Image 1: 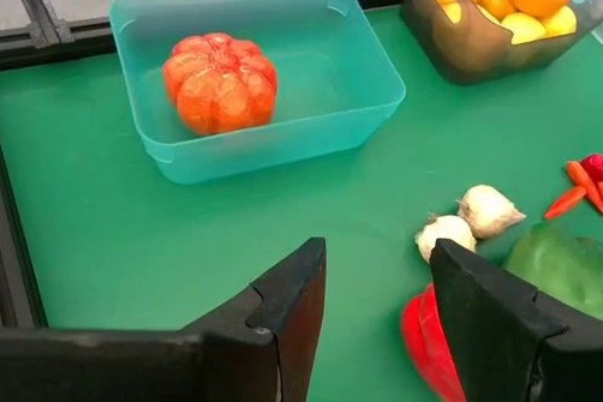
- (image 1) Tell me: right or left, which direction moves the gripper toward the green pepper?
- right
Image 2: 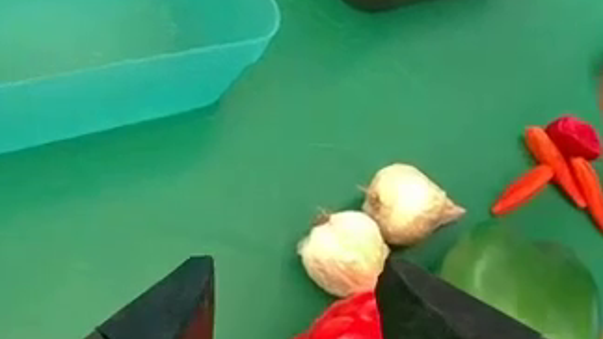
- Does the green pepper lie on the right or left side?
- right
